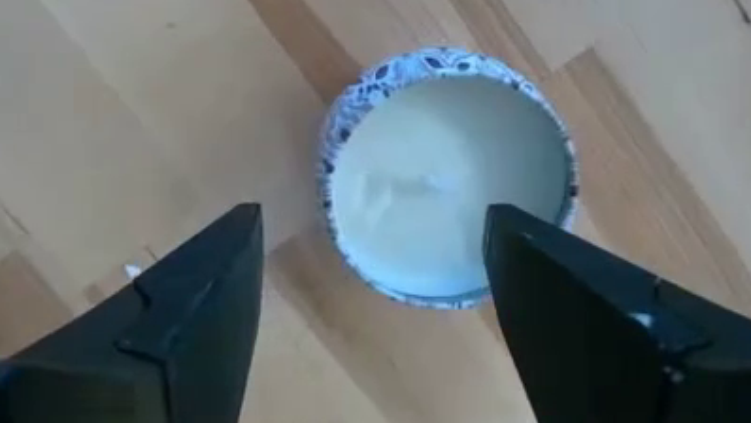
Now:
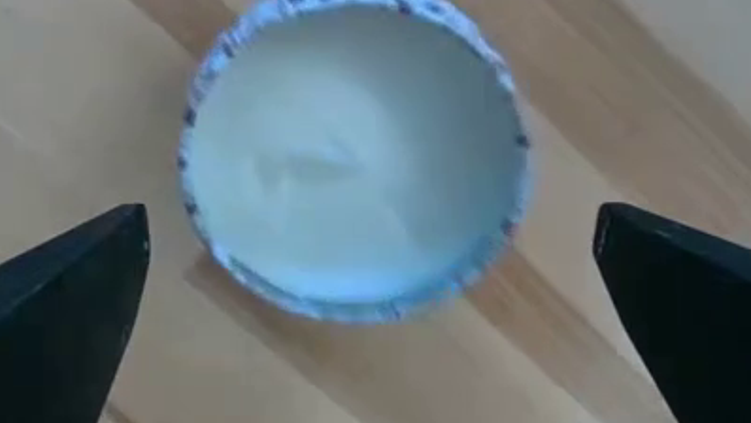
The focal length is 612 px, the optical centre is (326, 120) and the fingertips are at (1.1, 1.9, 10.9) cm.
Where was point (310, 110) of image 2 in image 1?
[423, 146]
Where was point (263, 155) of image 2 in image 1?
[377, 174]
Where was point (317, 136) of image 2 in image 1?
[423, 166]
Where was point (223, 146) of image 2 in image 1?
[358, 161]
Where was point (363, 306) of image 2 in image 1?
[435, 298]
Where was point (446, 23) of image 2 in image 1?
[539, 100]
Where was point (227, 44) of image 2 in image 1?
[383, 87]
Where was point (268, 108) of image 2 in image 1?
[395, 139]
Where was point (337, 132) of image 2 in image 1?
[437, 166]
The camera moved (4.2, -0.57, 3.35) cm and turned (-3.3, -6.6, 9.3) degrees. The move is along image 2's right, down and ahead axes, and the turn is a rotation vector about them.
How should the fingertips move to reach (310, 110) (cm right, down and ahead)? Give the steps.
In image 1: (423, 146)
Lens distortion: small
Without the rotation = (423, 146) rotated by (3.3, 6.6, -9.3) degrees = (497, 89)
Parallax in x = 497 − 310 = 187 px
Pixels from centre = 497 − 326 = 171 px
Depth = (focal length × move right − pixels from centre × move ahead) / parallax = (612 × 4.2 − 171 × 3.35) / 187 = (2570.4 − 572.85) / 187 = 1997.55 / 187 = 10.7 cm
Right of the camera = (x − centre x) × depth / focal length = (310 − 326) × 10.7 / 612 = -0.3 cm
Down from the camera = (y − centre y) × depth / focal length = (110 − 120) × 10.7 / 612 = -0.2 cm
Offset = (right, down, depth) − fingertips = (-0.3, -0.2, 10.7) − (1.1, 1.9, 10.9) = (-1.4, -2.1, -0.2) cm
Would closing now pinch that exact spot? no
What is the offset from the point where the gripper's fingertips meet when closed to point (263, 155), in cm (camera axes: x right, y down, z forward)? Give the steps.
In image 1: (377, 174)
Lens distortion: small
Without the rotation = (377, 174) rotated by (3.3, 6.6, -9.3) degrees = (454, 125)
Parallax in x = 454 − 263 = 191 px
Pixels from centre = 454 − 326 = 128 px
Depth = (focal length × move right − pixels from centre × move ahead) / parallax = (612 × 4.2 − 128 × 3.35) / 191 = (2570.4 − 428.8) / 191 = 2141.6 / 191 = 11.2 cm
Right of the camera = (x − centre x) × depth / focal length = (263 − 326) × 11.2 / 612 = -1.2 cm
Down from the camera = (y − centre y) × depth / focal length = (155 − 120) × 11.2 / 612 = 0.6 cm
Offset = (right, down, depth) − fingertips = (-1.2, 0.6, 11.2) − (1.1, 1.9, 10.9) = (-2.3, -1.3, 0.3) cm
Would closing now pinch that exact spot? maybe
